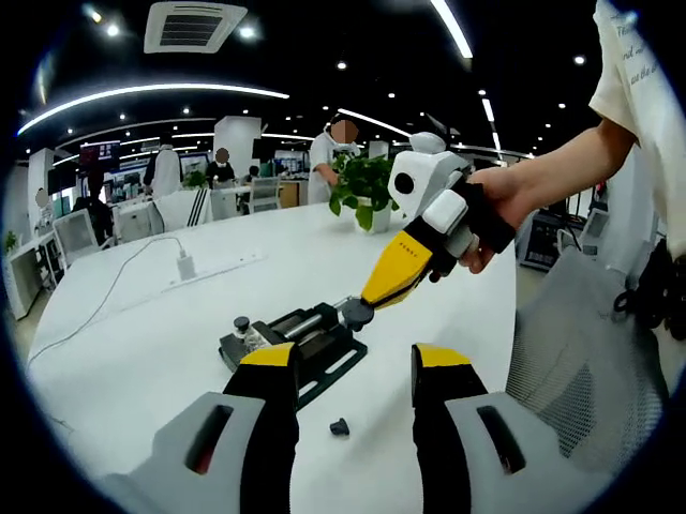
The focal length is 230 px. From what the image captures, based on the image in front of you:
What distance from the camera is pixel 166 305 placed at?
313mm

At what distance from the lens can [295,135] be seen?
5.41m

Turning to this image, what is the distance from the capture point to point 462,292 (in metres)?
0.42

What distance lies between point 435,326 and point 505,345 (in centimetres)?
12.0

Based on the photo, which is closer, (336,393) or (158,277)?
(336,393)

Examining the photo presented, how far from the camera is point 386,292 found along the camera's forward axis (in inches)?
4.83

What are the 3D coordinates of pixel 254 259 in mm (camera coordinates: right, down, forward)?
(-248, 26, 548)

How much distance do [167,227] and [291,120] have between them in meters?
5.56

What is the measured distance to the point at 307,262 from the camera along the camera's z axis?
54.9 cm

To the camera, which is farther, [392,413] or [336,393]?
[336,393]

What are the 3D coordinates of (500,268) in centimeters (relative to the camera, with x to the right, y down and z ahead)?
(42.2, 5.3, 54.2)

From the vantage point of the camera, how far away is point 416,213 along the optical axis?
226 millimetres

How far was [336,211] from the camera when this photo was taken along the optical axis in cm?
78.8

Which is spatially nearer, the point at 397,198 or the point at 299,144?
the point at 397,198

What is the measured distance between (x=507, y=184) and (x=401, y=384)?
0.24 metres

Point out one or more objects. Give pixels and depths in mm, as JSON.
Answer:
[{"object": "vise", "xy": [301, 333], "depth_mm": 257}, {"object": "loose rubber stopper", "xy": [340, 427], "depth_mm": 157}]

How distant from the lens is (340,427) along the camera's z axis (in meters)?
0.16

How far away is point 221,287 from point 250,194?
2.98 meters
